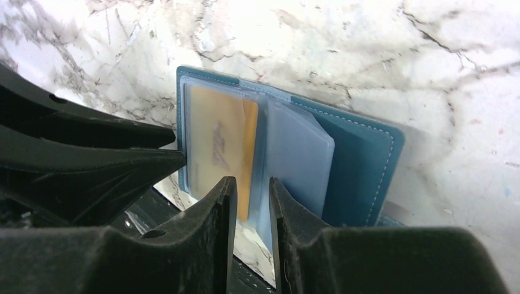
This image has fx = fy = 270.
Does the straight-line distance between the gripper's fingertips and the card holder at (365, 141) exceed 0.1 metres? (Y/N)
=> N.
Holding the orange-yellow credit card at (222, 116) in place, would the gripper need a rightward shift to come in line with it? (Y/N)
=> N.
